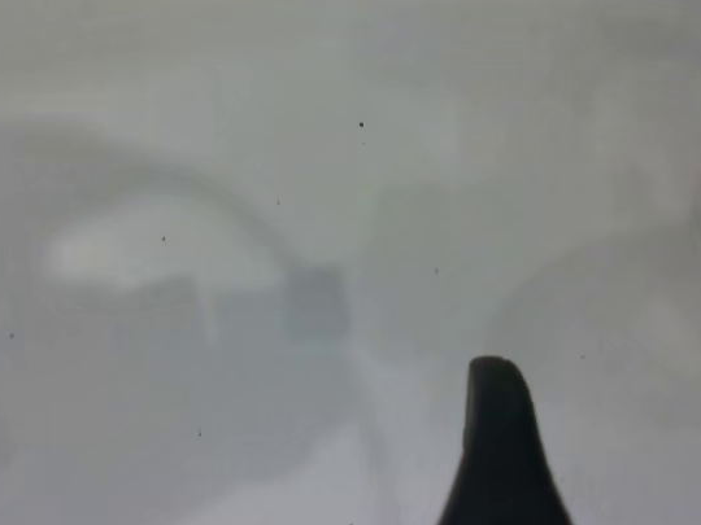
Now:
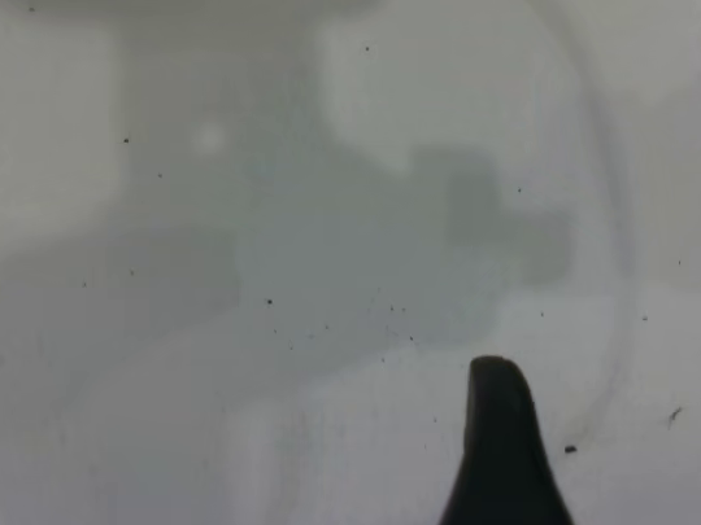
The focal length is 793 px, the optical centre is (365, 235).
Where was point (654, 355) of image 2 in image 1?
out of view
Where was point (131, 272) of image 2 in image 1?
out of view
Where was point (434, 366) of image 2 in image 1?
out of view
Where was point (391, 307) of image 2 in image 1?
out of view
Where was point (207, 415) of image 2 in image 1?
out of view
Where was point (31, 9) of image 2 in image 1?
out of view
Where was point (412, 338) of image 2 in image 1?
out of view
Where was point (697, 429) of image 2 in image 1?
out of view
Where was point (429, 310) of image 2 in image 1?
out of view
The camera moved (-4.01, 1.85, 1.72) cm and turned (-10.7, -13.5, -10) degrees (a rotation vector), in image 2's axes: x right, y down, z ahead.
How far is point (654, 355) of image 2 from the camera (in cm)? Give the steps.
Same point in image 1: out of view, so can't triangulate
Depth ≈ 24.7 cm
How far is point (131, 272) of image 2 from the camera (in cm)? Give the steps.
Same point in image 1: out of view, so can't triangulate
Depth ≈ 20.7 cm
